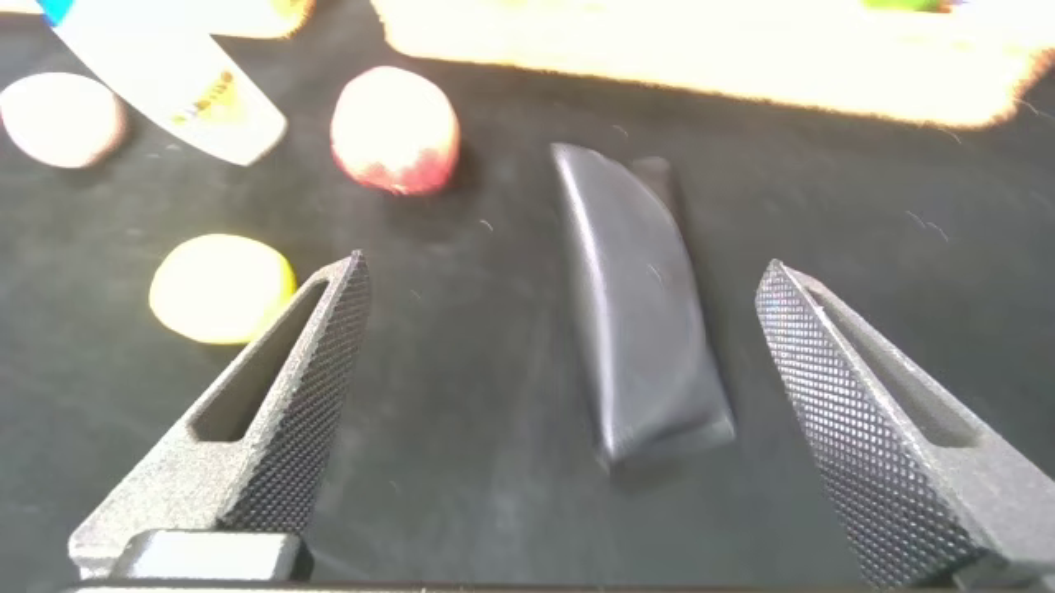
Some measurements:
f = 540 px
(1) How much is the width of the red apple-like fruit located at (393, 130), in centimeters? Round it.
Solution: 7 centimeters
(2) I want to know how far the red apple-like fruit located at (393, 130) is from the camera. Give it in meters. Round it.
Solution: 0.30 meters
